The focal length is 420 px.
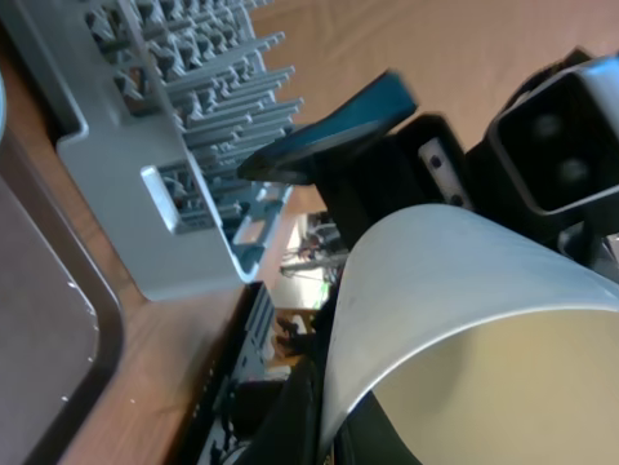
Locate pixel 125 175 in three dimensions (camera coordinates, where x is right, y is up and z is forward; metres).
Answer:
(-0.141, 0.044, 0.325)

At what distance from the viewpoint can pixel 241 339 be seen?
53.8 cm

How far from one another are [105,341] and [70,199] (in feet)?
0.377

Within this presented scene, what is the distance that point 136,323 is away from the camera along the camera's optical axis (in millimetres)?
377

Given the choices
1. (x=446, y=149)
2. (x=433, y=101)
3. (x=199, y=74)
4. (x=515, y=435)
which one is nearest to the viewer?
(x=515, y=435)

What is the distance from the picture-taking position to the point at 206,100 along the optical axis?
53.5cm

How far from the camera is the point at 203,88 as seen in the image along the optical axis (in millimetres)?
520

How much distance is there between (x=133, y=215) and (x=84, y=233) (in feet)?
0.129

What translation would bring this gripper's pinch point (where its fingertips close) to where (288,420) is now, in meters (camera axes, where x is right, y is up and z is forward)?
(-0.005, 0.005, -0.030)

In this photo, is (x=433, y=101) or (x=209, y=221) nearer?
(x=209, y=221)

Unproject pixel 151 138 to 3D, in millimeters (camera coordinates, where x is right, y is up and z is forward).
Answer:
(-115, 68, 306)

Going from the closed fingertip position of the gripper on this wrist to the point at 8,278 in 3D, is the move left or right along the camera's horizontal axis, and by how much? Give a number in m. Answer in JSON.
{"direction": "left", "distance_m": 0.193}

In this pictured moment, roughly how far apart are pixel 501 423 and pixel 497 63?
0.806m

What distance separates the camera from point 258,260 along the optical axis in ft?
1.366

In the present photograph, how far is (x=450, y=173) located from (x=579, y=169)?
0.052 meters

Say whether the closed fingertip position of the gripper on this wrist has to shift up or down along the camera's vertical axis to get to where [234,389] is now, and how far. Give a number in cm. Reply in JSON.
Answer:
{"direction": "down", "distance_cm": 14.4}

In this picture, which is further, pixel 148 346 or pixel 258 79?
pixel 258 79

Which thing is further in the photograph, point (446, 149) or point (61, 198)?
point (61, 198)

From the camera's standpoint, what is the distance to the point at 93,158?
0.320m

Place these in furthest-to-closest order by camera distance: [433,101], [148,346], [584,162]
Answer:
[433,101], [148,346], [584,162]

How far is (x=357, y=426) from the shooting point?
0.063 metres

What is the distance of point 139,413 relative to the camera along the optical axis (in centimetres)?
36.5

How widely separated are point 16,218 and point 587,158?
32.2 centimetres

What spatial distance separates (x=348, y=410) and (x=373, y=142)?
0.465 feet

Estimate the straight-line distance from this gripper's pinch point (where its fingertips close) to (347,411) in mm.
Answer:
28

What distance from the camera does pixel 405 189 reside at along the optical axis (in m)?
0.196

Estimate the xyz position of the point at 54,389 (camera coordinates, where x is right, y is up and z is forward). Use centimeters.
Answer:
(-17.5, -10.8, 28.8)
